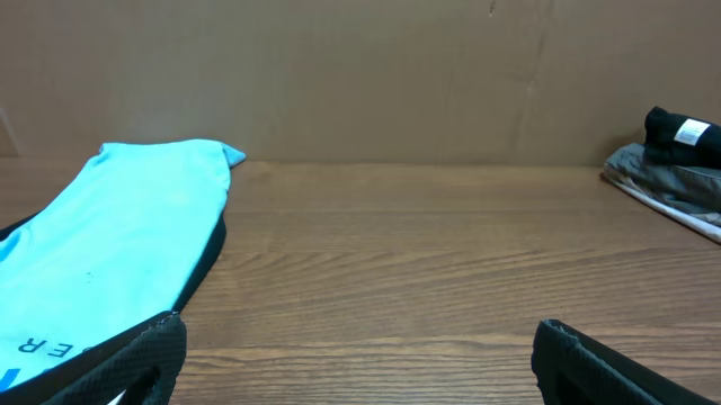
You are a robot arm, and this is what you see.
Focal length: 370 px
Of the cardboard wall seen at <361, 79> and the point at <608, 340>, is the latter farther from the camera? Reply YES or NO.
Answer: NO
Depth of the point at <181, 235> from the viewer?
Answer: Close to 38.4 cm.
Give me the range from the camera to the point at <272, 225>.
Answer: About 44.5 cm.
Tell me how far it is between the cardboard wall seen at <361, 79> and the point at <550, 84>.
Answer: Roughly 32.5 cm in a straight line.
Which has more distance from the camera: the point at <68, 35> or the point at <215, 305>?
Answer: the point at <68, 35>
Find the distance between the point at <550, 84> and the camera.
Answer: It's about 61.7 cm away.
